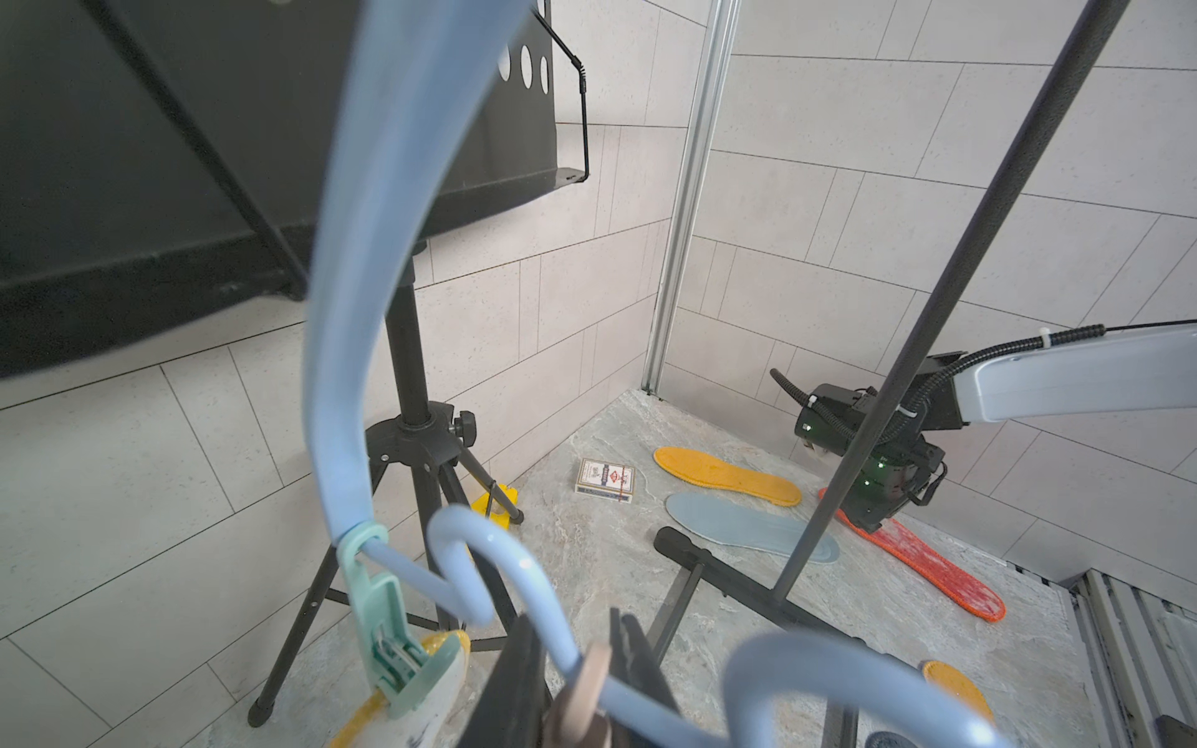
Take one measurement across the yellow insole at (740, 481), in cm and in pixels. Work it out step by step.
Real size: about 24.1 cm
Opposite edges: (654, 454), (799, 500)
Size in pixels = sqrt((799 - 654)^2 + (500 - 454)^2) = 152 px
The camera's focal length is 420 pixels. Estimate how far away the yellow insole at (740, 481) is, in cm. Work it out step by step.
Depth = focal length * real size / size in pixels = 420 * 24.1 / 152 = 66.6 cm
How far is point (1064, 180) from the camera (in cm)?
51.4
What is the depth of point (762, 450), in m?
0.778
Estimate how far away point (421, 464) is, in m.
0.295
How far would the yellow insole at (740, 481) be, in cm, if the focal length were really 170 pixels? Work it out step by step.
Depth = focal length * real size / size in pixels = 170 * 24.1 / 152 = 27.0 cm
